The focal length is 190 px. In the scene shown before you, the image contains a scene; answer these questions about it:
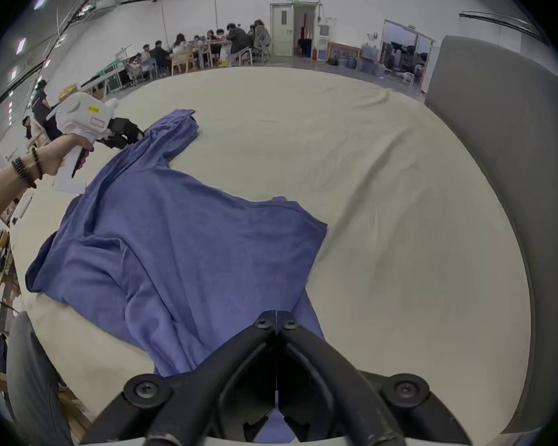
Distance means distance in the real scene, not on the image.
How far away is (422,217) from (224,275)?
0.289 m

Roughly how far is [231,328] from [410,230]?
25.3 cm

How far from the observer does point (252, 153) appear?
0.308m

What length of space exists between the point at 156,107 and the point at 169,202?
0.589m

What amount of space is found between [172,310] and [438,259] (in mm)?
333

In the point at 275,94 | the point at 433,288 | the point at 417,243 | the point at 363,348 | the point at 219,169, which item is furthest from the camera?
the point at 275,94

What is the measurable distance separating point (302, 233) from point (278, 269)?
0.168 ft

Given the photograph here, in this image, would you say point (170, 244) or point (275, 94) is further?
point (275, 94)

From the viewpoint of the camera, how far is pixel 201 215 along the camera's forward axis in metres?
0.226

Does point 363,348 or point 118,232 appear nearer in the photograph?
point 363,348

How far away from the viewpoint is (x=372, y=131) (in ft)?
1.256

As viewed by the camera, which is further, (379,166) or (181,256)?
(379,166)

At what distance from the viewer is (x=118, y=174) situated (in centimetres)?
27.8

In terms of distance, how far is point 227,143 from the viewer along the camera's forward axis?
1.075ft

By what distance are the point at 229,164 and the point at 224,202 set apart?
8.4cm

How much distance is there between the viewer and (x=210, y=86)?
62.5cm

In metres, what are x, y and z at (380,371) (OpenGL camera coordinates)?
(0.100, -0.142, -0.127)

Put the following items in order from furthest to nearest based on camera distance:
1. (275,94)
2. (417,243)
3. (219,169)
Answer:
(275,94), (219,169), (417,243)

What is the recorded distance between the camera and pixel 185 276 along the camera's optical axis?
182 millimetres

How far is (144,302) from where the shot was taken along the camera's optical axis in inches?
6.13

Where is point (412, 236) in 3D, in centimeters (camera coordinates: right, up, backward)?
(18.2, -1.7, -21.5)

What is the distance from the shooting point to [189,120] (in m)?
0.342

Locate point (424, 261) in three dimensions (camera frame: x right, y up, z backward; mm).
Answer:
(190, -48, -193)
